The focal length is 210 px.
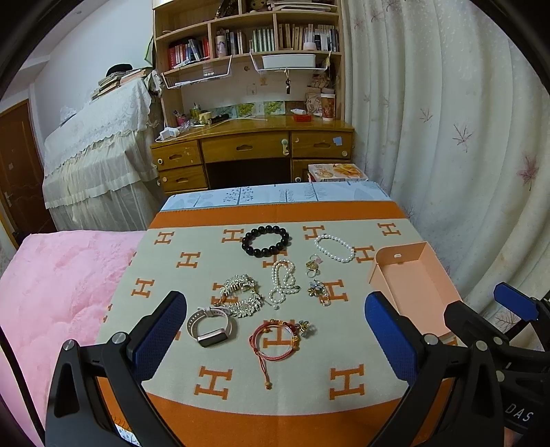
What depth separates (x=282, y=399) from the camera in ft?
0.658

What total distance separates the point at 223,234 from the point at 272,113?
4.309 ft

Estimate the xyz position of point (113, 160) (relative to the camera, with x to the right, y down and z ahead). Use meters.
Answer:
(-1.019, -0.465, 0.997)

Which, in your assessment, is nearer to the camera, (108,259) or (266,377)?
(266,377)

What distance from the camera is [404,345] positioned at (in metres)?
0.063

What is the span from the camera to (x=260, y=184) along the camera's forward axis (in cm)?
126.1

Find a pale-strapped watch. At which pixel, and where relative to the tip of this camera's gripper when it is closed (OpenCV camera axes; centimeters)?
[210,326], offset (-9.6, 10.6, 15.7)

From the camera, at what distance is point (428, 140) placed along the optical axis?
1.518ft

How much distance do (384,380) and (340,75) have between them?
1.467 metres

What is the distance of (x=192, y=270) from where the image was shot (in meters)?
0.378

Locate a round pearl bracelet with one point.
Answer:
(334,247)

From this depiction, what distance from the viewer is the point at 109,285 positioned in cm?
50.5

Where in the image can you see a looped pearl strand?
[283,285]

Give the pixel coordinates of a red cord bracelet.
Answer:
(278,338)

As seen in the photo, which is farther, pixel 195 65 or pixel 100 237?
pixel 195 65

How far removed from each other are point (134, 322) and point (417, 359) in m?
0.390

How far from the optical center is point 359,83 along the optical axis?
829 millimetres

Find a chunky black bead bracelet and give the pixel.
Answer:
[265, 240]

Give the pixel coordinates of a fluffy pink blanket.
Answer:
(51,292)

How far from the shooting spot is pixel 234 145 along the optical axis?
3.502 ft

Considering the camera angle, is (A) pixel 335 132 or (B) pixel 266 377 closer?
(B) pixel 266 377

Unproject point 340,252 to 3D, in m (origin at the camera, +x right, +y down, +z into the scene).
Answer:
(0.127, 0.037, 0.388)

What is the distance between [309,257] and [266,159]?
894 millimetres
